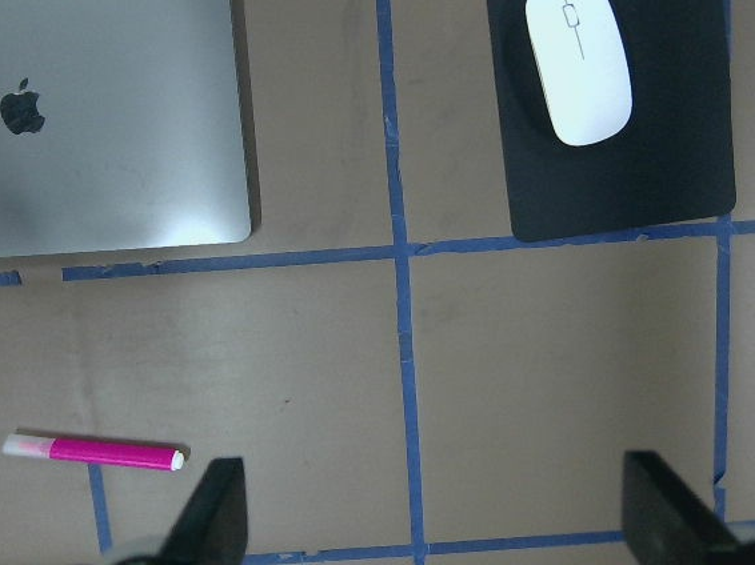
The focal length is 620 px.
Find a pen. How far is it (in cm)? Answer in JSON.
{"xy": [92, 449], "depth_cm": 46.6}
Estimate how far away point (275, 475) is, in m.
0.479
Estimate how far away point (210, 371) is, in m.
0.467
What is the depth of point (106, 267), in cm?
45.5
